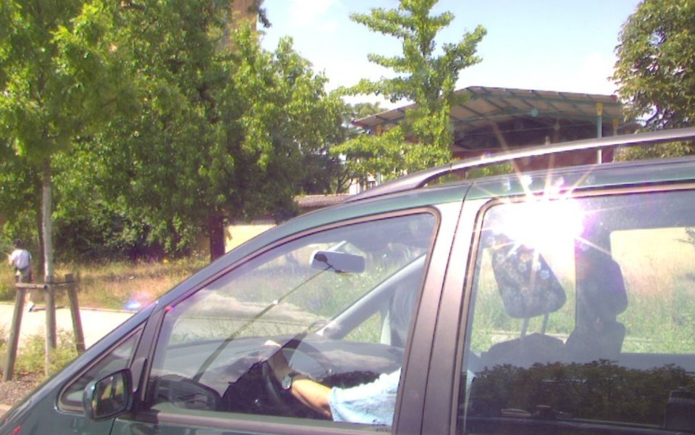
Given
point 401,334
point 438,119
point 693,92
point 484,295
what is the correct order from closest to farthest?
point 484,295, point 401,334, point 693,92, point 438,119

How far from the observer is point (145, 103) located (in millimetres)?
8744

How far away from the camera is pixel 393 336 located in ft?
11.1

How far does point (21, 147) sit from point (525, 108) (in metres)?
44.1

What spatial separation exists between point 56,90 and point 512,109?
1740 inches

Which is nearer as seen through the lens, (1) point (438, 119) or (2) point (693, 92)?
(2) point (693, 92)

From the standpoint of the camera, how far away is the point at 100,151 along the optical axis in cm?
2045

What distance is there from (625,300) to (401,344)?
1999mm

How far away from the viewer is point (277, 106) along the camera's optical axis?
18.6m

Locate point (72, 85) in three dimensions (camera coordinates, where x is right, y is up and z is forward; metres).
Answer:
(-2.75, 1.26, 7.23)

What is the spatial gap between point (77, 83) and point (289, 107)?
9.98m

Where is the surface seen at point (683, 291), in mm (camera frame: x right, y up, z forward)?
(652, -138, 1367)

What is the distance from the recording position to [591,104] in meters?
40.6

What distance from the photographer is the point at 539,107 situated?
153ft

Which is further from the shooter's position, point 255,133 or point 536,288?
point 255,133

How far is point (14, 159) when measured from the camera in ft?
25.8

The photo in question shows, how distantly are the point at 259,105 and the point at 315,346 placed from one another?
1453 cm

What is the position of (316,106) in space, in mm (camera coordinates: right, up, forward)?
(-755, 2638, 17853)

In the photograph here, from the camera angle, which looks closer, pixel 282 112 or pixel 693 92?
pixel 693 92

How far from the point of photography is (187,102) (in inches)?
360

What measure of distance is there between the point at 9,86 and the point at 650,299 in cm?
679

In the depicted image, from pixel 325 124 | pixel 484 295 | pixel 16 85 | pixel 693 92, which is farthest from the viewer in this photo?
pixel 325 124

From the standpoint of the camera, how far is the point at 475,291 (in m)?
1.62
